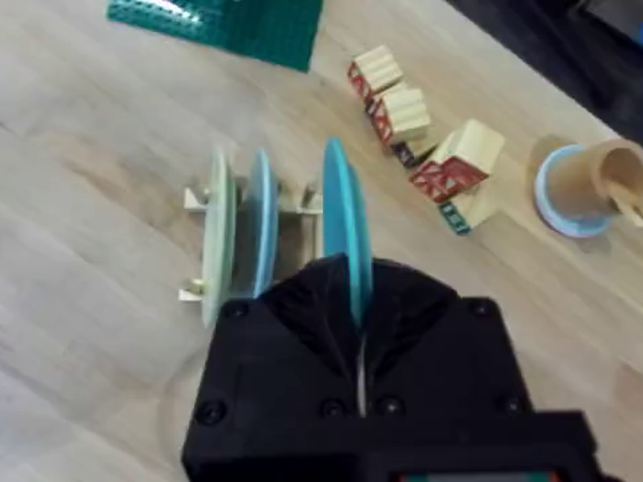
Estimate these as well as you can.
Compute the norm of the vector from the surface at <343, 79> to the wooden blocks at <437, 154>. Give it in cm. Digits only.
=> 11.5
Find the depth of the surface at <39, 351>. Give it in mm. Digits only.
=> 356
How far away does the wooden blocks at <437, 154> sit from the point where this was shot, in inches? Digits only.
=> 13.9
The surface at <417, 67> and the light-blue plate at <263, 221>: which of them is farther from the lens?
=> surface at <417, 67>
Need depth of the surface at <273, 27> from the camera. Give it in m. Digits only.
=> 0.408
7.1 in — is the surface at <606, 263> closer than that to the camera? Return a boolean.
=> False
